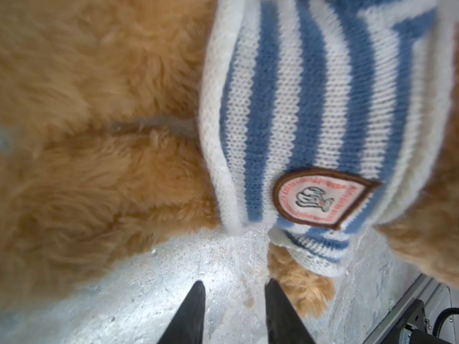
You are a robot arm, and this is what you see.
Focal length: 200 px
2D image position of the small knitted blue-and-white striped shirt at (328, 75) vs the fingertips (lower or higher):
higher
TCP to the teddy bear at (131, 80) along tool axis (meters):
0.014
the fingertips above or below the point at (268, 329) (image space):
above
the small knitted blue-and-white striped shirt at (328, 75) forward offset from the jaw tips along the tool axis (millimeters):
7
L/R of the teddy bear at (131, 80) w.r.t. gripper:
left
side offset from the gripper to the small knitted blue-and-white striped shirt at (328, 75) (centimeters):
right by 3.0
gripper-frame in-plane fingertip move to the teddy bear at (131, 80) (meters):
left by 0.034, up by 0.083
